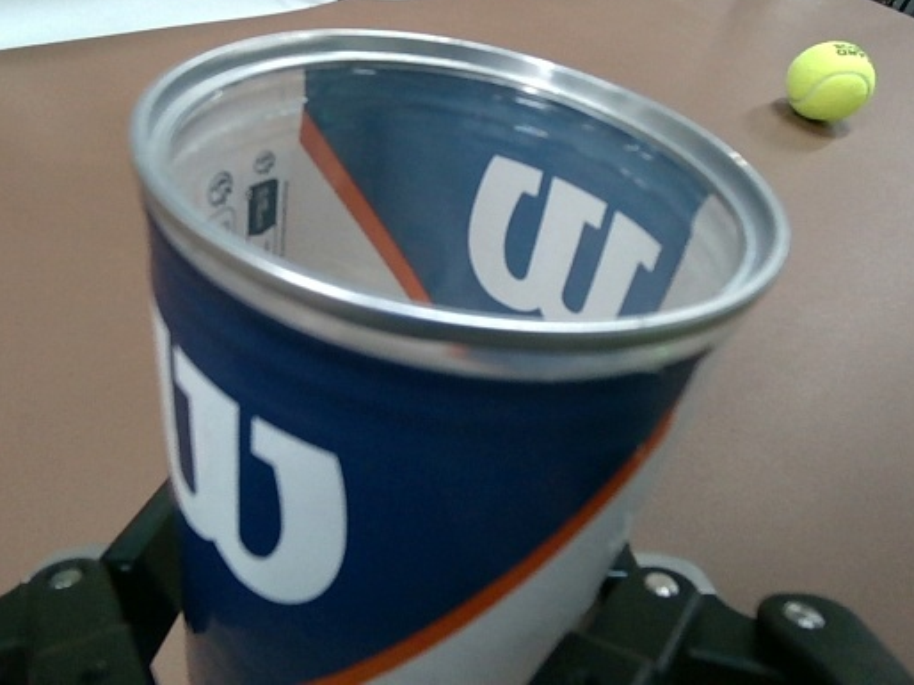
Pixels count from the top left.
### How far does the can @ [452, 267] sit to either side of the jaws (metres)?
Close to 0.016 metres to the right.

